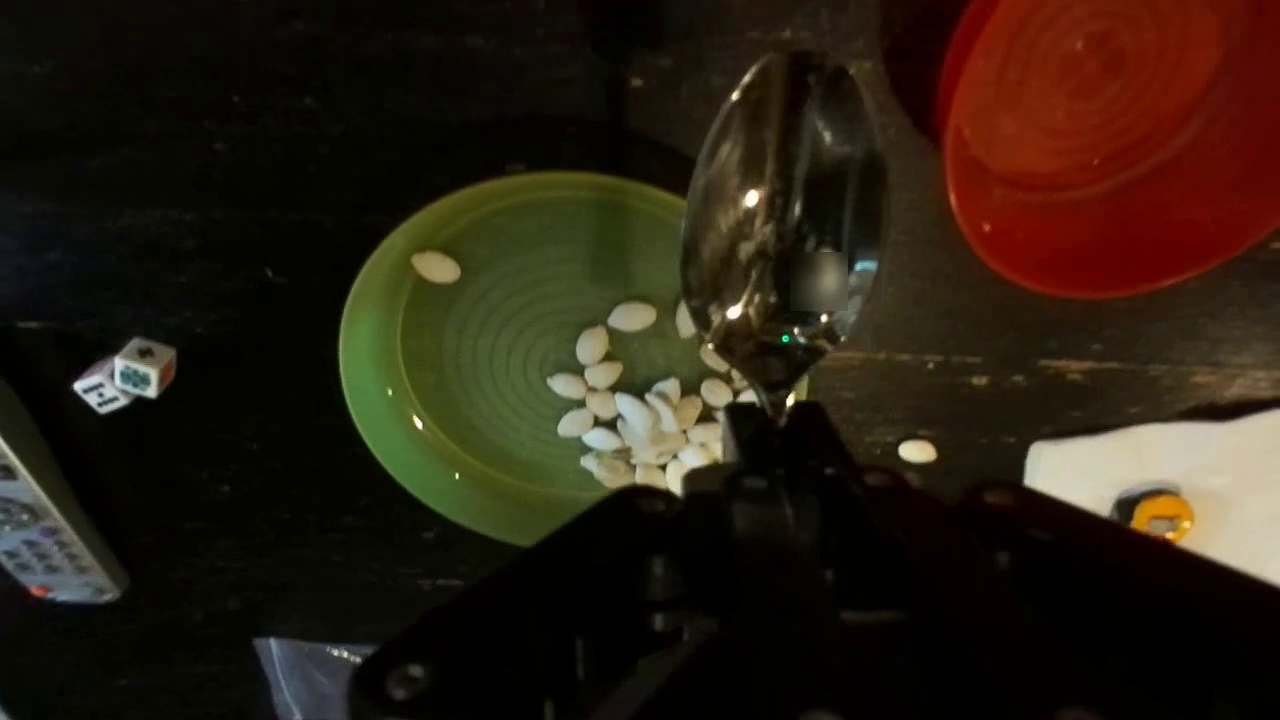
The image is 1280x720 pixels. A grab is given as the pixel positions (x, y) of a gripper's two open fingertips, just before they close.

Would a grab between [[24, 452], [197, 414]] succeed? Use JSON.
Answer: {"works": false, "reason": "misses"}

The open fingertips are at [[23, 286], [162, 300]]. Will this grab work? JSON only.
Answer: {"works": false, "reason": "misses"}

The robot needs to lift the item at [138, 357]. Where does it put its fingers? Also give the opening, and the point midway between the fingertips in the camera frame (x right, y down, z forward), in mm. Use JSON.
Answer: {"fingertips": [[86, 333], [164, 408]], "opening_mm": 43, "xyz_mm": [-219, 3, 310]}

